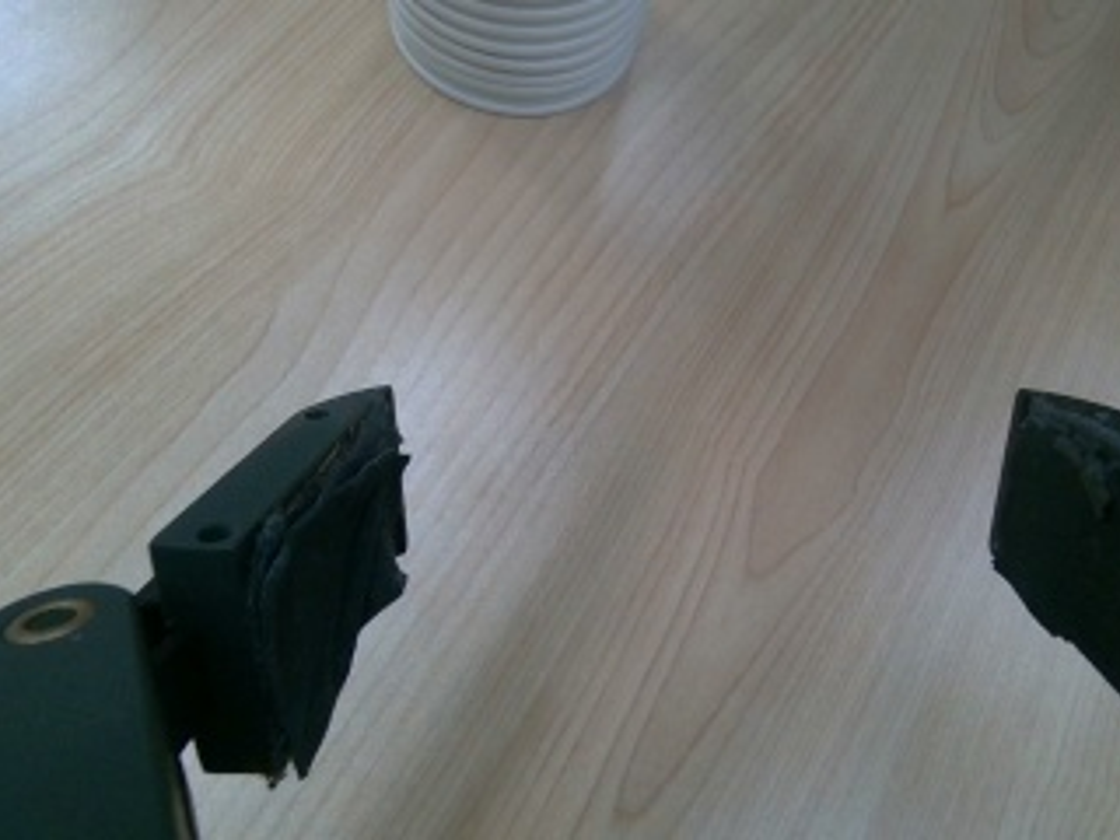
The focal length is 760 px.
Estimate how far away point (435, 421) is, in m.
0.178
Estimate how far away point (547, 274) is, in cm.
19.6
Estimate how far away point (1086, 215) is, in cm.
22.9
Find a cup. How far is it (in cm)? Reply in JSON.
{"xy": [523, 57], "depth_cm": 19.4}
